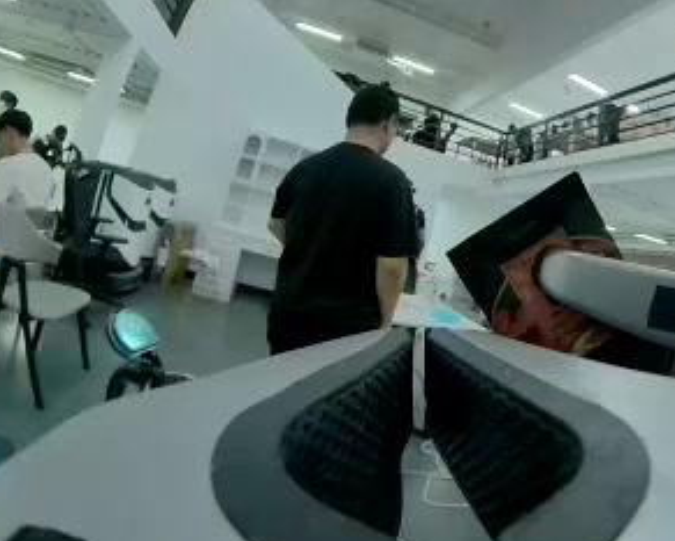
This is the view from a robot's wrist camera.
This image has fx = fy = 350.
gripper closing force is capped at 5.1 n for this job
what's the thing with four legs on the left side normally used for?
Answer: sitting on
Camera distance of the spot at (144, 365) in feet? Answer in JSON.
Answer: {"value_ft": 2.0}
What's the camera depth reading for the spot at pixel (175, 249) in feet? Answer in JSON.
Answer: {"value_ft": 13.2}
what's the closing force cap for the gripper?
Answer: 5.1 n
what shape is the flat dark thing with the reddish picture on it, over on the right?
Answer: it looks like a flat rectangle, tilted at an angle.
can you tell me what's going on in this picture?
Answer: a gripper's view of a bright indoor workspace, with a person in a black t-shirt facing away, chairs on the left and a railed upper level behind.
